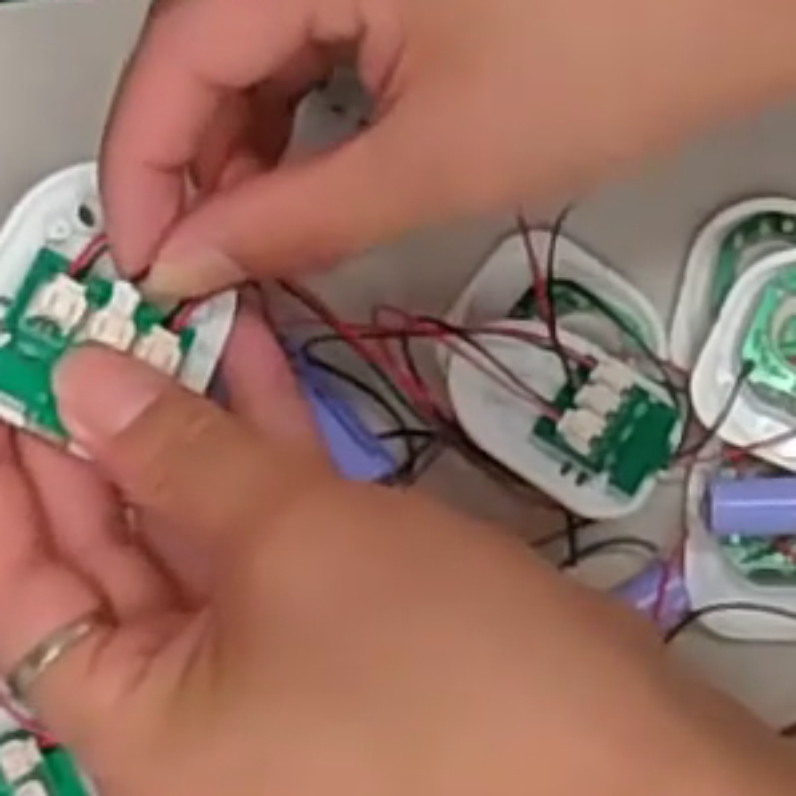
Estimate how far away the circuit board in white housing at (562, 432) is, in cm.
36.5
